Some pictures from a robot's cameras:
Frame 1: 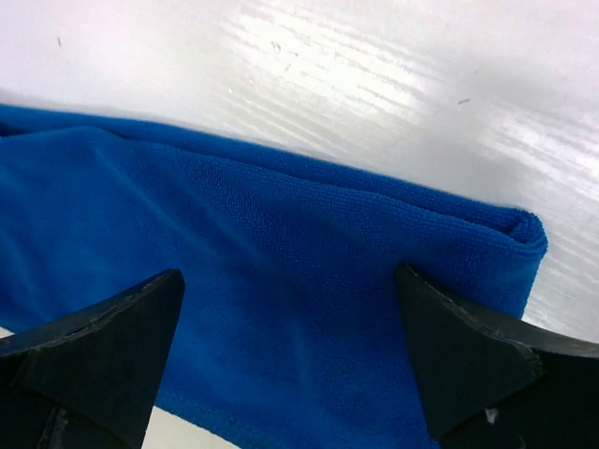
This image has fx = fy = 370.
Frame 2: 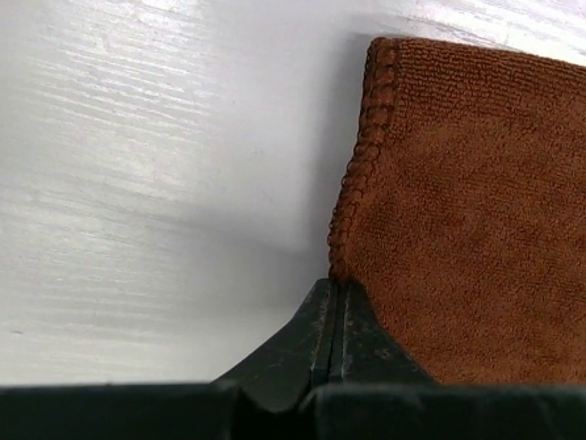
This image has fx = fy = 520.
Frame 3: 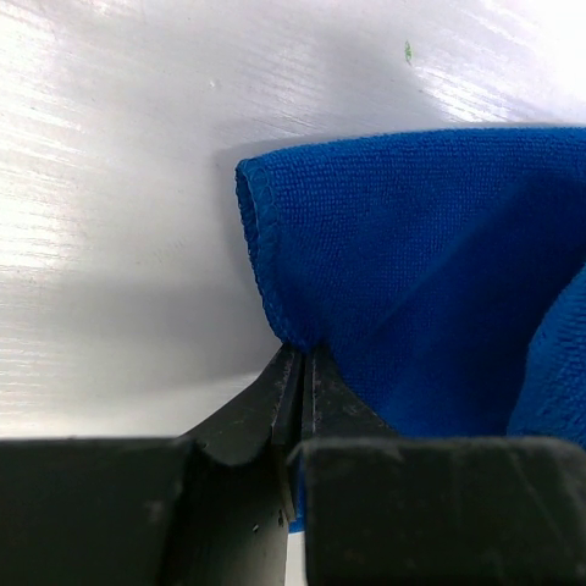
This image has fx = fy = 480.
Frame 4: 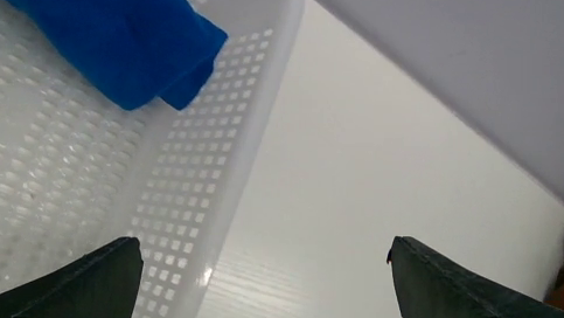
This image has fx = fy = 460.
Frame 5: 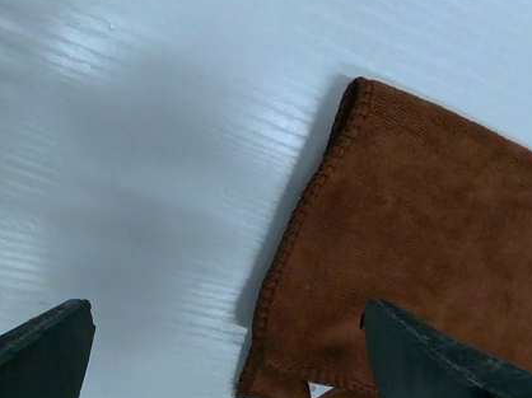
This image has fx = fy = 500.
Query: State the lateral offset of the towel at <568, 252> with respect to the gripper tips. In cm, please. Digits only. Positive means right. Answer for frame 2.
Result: +6.9
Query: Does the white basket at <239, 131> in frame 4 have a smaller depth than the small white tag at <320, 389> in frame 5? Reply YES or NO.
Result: NO
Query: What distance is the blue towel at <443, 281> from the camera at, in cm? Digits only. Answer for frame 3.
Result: 13.9
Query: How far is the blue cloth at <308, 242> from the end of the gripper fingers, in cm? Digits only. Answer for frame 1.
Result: 1.5
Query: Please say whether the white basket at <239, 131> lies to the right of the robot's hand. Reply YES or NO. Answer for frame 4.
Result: NO
